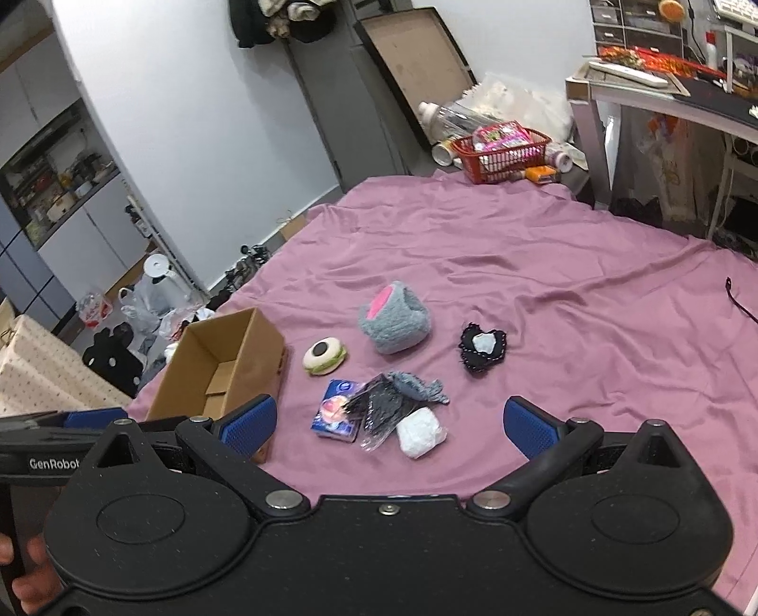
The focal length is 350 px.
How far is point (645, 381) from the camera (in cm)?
31.5
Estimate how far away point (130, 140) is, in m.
1.012
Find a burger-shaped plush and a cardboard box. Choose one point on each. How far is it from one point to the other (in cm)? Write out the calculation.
Burger-shaped plush: pixel (327, 354), depth ~ 46.6 cm
Cardboard box: pixel (246, 345), depth ~ 42.9 cm
Gap across the image ~ 10.3 cm
Depth gap = 46.6 - 42.9 = 3.7 cm
Straight-line distance = sqrt(gap across the image**2 + depth gap**2) = sqrt(10.3**2 + 3.7**2) = 10.9 cm
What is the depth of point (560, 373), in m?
0.359
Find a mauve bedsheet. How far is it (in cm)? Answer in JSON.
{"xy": [617, 315], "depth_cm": 38.0}
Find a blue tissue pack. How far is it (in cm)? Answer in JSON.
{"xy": [330, 422], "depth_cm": 38.7}
